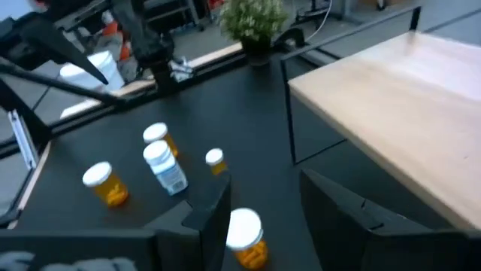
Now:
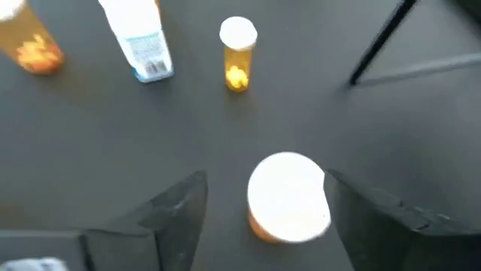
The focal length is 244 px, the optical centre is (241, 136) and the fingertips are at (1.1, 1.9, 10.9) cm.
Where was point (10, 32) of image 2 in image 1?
[104, 187]
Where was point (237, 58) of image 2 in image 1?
[217, 168]
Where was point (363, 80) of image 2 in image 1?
[298, 161]
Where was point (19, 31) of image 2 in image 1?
[108, 185]
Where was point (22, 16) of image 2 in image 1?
[109, 177]
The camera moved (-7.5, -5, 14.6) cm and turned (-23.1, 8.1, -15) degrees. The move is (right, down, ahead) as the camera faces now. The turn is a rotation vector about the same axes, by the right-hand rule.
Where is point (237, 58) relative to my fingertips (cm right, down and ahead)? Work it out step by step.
Match in image 1: (217, 168)
Lens distortion: small
With the camera's turn undone = (217, 168) rotated by (23.1, -8.1, 15) degrees = (185, 56)
Parallax in x = 185 - 237 = -52 px
Pixels from centre = 185 - 241 = -56 px
Depth = (focal length × move right - pixels from centre × move ahead) / parallax = (244 × (-7.5) - (-56) × 14.6) / (-52) = (-1830 - (-817.6)) / (-52) = -1012.4 / (-52) = 19.5 cm
Right of the camera = (x - centre x) × depth / focal length = (237 - 241) × 19.5 / 244 = -0.3 cm
Down from the camera = (y - centre y) × depth / focal length = (58 - 136) × 19.5 / 244 = -6.2 cm
From the fingertips = (right, down, depth) - fingertips = (-0.3, -6.2, 19.5) - (1.1, 1.9, 10.9) = (-1.4, -8.1, 8.6) cm
Would closing now pinch that exact spot? no
